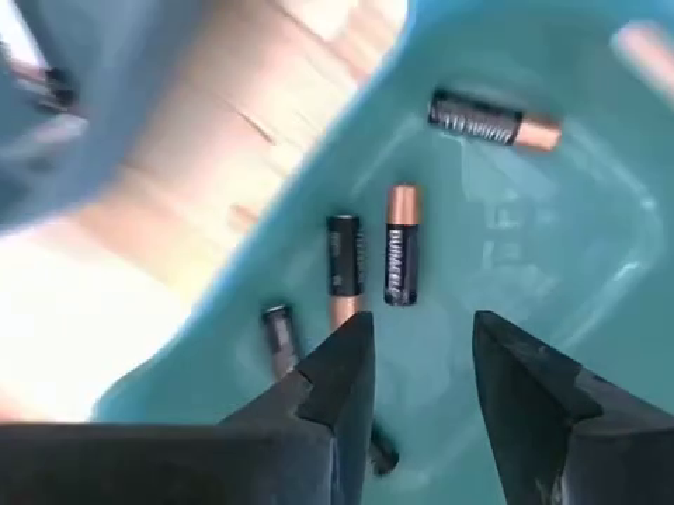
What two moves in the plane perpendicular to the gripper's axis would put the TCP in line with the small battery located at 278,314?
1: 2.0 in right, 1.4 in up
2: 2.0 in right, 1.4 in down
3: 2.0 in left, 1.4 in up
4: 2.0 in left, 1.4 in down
4
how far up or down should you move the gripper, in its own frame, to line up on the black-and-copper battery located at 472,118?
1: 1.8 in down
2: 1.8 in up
2
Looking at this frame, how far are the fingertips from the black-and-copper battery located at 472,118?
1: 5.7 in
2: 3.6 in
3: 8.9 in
2
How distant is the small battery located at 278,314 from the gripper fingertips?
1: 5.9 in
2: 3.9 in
2
